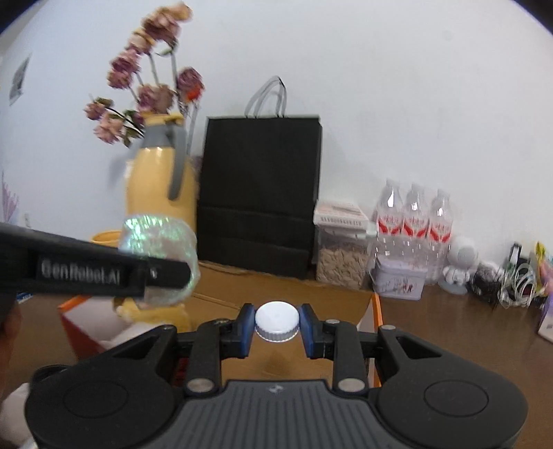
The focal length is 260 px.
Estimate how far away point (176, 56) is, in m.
0.56
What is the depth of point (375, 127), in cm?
51.2
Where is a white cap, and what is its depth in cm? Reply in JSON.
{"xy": [277, 318], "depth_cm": 12.3}
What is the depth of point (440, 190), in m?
0.48
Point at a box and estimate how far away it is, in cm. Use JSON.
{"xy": [400, 279], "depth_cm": 45.5}
